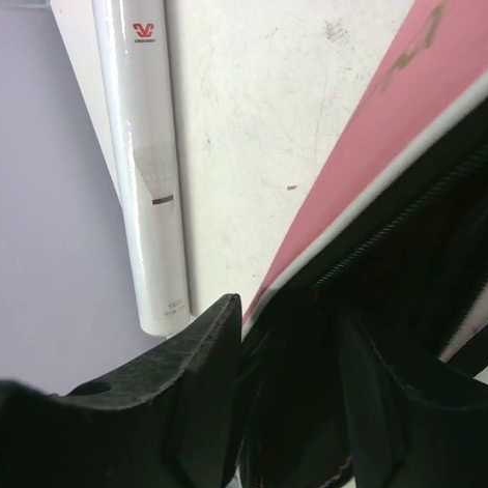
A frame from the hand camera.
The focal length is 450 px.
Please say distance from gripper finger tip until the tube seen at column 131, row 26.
Roughly 14.9in.

